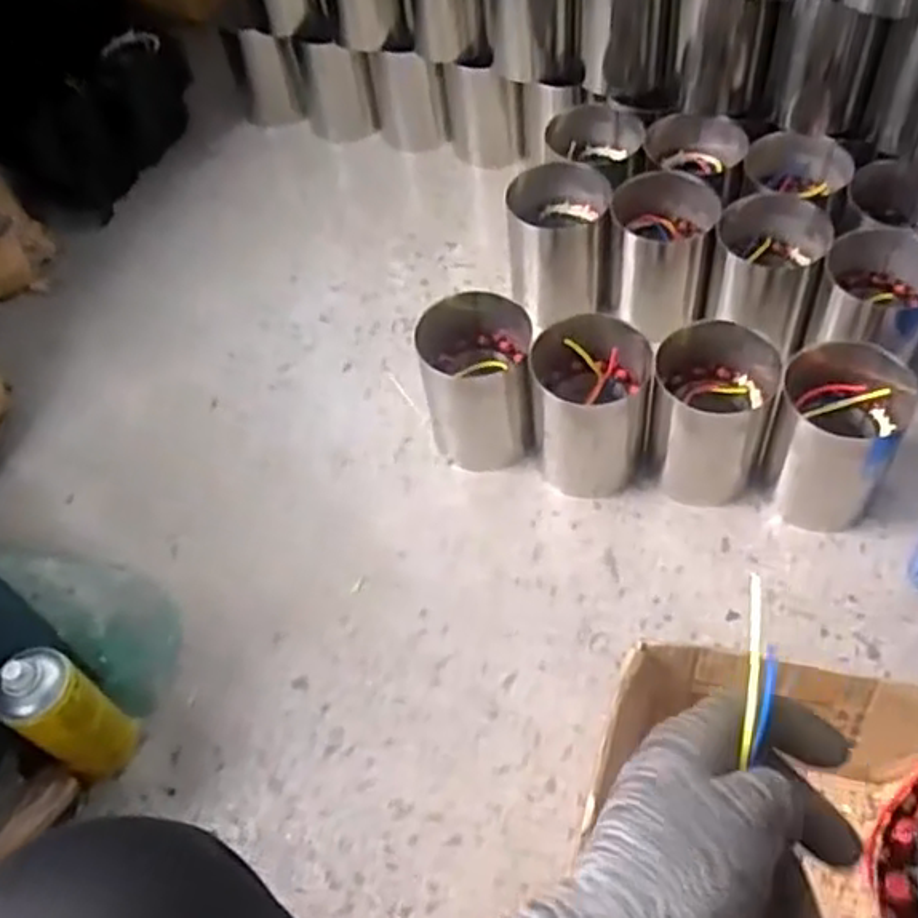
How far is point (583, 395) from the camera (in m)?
0.926
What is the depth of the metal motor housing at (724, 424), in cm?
97.0
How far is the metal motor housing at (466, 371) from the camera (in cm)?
102.2
